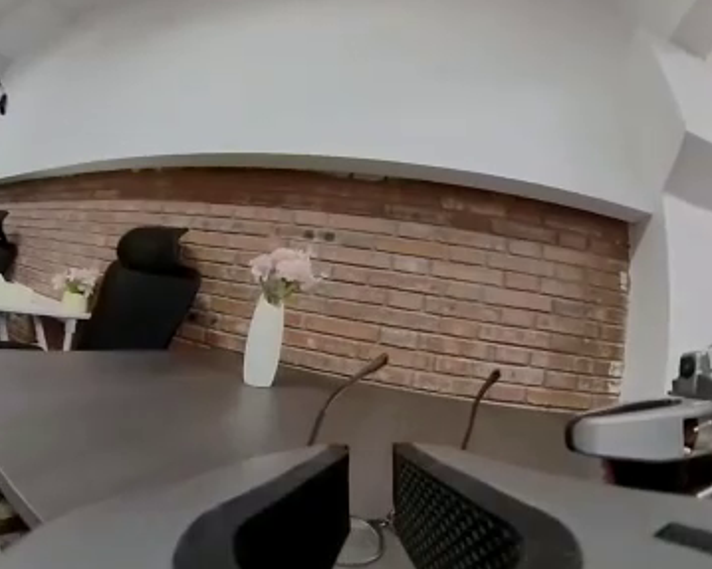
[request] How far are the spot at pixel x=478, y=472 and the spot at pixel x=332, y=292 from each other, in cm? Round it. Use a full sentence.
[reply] The 3D distance between the spot at pixel x=478, y=472 and the spot at pixel x=332, y=292 comes to 92 cm.
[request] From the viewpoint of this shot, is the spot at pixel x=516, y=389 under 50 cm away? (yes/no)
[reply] no
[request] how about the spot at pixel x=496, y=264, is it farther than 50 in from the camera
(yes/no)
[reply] no
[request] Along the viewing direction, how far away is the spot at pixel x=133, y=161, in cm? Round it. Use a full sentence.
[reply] The camera is separated from the spot at pixel x=133, y=161 by 114 cm.
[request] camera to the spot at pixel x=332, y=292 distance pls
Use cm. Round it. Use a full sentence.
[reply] The spot at pixel x=332, y=292 appears at a camera distance of 99 cm.
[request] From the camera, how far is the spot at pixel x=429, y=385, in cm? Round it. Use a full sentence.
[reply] The spot at pixel x=429, y=385 sits 89 cm from the camera.
